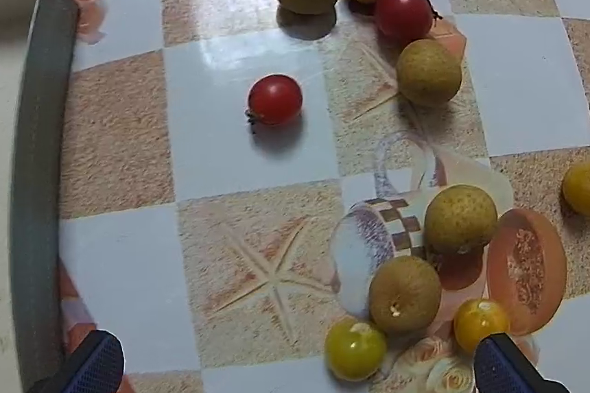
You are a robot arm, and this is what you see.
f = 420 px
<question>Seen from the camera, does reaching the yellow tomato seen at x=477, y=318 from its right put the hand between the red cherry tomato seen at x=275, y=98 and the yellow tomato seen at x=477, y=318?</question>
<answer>No.</answer>
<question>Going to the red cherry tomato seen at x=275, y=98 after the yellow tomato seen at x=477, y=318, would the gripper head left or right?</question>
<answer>Left.</answer>
